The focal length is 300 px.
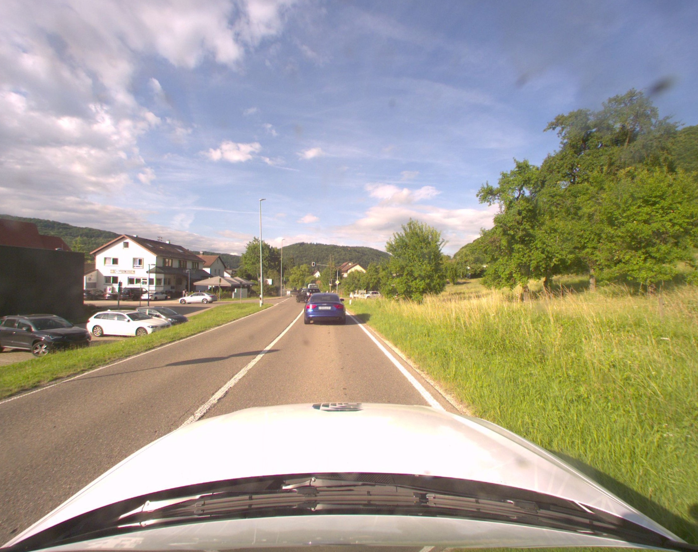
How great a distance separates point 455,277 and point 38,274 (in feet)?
222

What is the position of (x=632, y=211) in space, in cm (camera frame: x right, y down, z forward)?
(1302, -288, 1494)

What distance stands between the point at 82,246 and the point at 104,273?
20725mm

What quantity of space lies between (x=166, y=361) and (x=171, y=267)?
2100 inches

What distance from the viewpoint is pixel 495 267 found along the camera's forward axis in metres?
19.3

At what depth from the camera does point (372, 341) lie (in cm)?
877

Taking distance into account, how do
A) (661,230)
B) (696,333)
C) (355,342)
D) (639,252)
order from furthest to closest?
(639,252) → (661,230) → (355,342) → (696,333)

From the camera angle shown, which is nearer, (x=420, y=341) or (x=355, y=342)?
(x=420, y=341)

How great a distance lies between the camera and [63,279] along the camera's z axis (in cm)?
2367

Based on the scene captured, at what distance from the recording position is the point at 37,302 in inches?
861

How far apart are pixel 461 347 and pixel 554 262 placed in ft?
47.2

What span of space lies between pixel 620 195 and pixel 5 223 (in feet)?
295

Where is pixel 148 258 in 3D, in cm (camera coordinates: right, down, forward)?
(-3246, -272, 4745)

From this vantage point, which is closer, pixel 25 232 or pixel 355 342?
pixel 355 342

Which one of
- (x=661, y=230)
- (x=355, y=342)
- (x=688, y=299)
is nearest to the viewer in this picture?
(x=355, y=342)

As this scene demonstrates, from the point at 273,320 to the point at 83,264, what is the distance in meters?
22.1

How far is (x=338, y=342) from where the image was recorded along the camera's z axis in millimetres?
8616

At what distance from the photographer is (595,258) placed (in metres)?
17.0

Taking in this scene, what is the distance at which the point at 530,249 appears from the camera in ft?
56.7

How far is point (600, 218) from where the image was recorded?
55.7ft

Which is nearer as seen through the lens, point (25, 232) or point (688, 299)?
point (688, 299)

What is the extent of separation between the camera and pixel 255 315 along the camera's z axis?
1779 cm

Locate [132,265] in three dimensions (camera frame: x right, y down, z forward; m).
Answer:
(-35.17, -1.74, 47.44)
